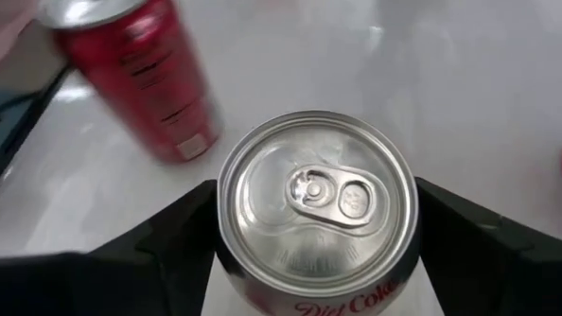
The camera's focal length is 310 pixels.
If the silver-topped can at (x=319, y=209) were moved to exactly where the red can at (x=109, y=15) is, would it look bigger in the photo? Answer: no
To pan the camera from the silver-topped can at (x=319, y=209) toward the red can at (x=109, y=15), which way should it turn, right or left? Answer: left
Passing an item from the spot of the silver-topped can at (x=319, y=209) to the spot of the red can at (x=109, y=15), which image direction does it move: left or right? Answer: left
